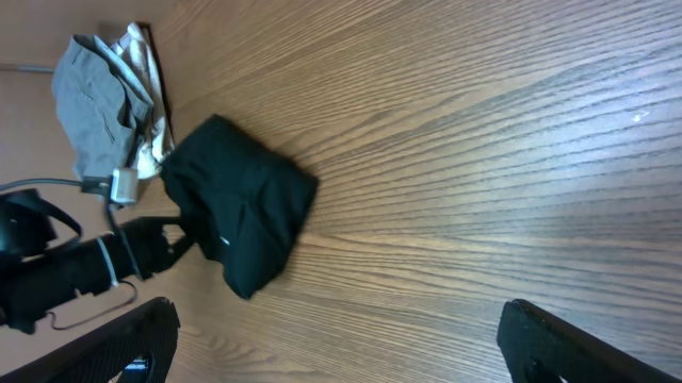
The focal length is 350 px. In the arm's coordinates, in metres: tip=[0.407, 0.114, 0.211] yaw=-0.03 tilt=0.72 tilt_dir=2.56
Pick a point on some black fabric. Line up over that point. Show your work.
Black fabric: at (240, 190)
Going straight down, the gripper lands at: (507, 219)
Offset right in the picture: about -0.282 m
Offset up in the picture: about 0.011 m
Picture right, in the arm's axes = (cos(yaw), sin(yaw)) = (cos(-0.03), sin(-0.03)) = (1.000, -0.030)
Picture up, in the arm's axes = (-sin(yaw), cos(yaw)) = (0.030, 1.000)
Move = offset right * picture right + offset up * picture up = -0.282 * (1.000, -0.030) + 0.011 * (0.030, 1.000) = (-0.282, 0.019) m
New position = tip + move = (0.407, 0.114) + (-0.282, 0.019) = (0.125, 0.133) m
Distance to move = sqrt((-0.282)^2 + 0.019^2) = 0.283 m
Lined up to begin with (within 0.02 m)? 0.283 >= 0.02, so no
